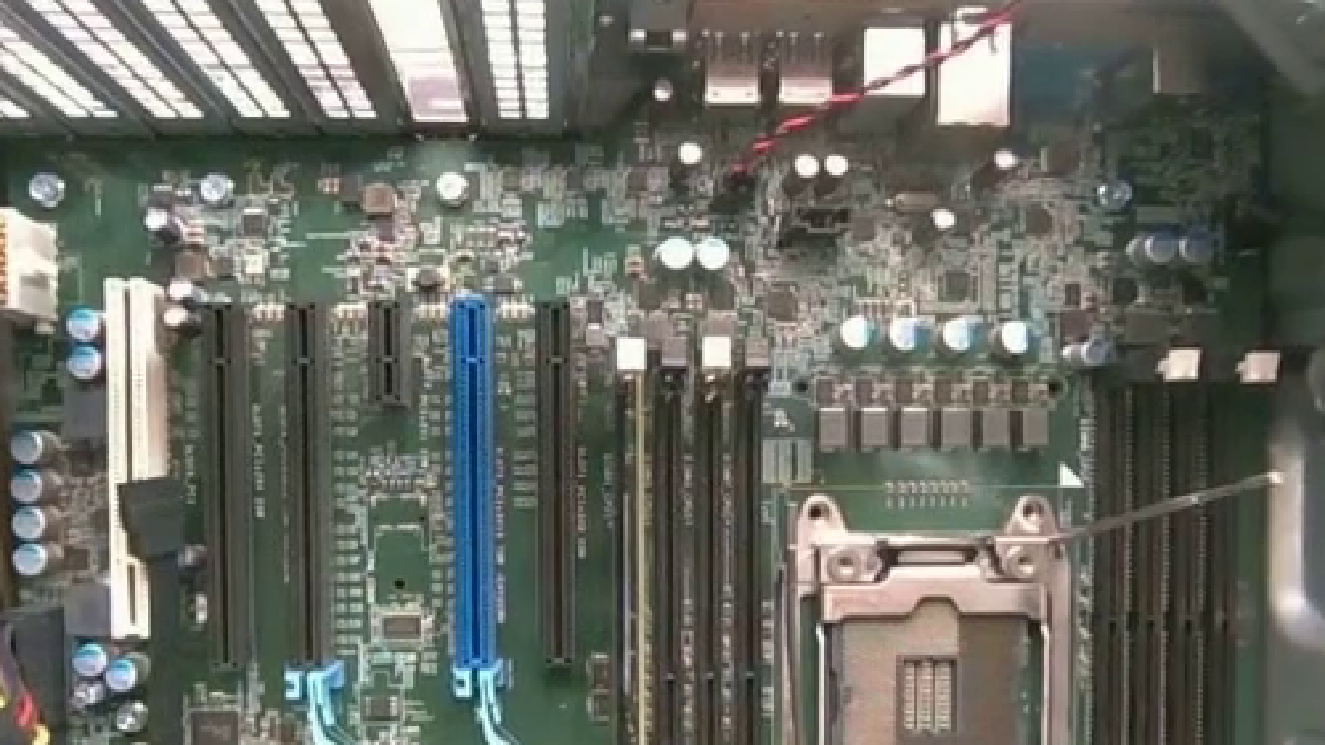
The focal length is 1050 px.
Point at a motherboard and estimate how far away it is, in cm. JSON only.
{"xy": [642, 475], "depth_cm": 23.9}
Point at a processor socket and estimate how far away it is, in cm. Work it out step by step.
Location: (923, 642)
Edge pixels: (783, 693), (1069, 693)
Size in the image = 1069 − 783 = 286 px
Physical size ≈ 7.7 cm
Distance from the camera = focal length × physical size ÷ size in the image = 1050 × 7.7 ÷ 286 = 28.3 cm
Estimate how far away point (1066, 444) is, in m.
0.27
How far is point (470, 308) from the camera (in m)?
0.26
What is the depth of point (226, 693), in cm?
26.4
